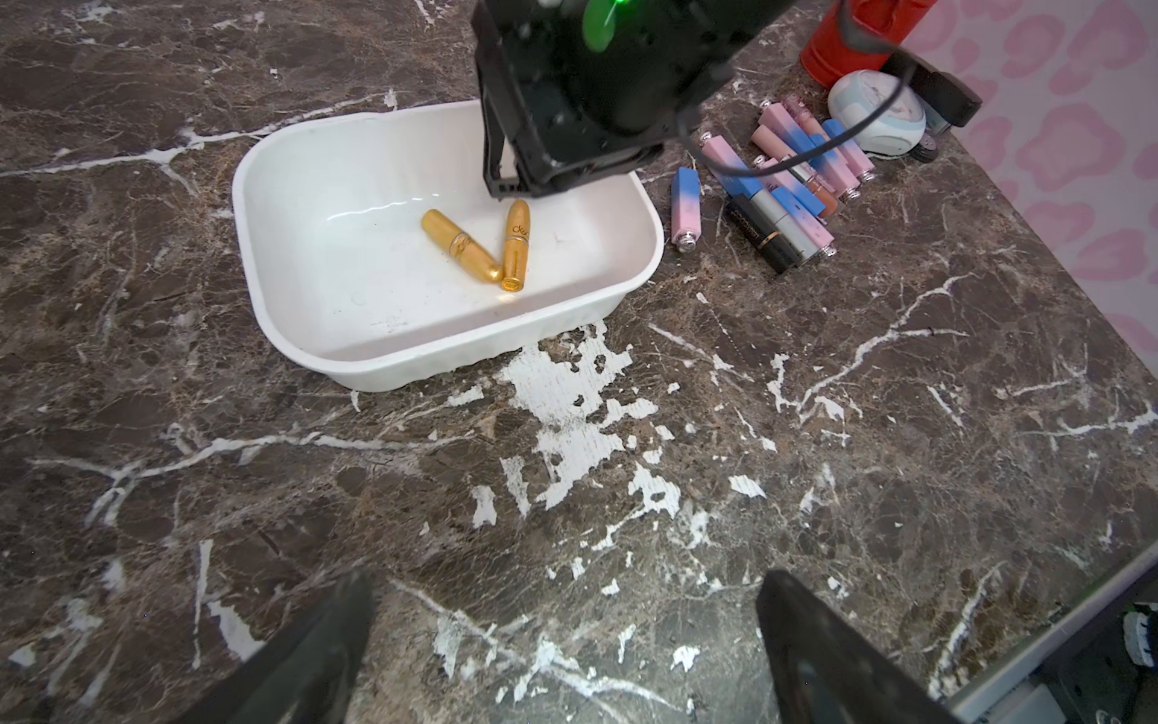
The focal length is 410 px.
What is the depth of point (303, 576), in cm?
22.0
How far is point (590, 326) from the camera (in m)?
0.314
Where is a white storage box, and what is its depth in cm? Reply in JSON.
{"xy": [368, 305], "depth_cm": 28.0}
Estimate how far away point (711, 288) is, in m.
0.353
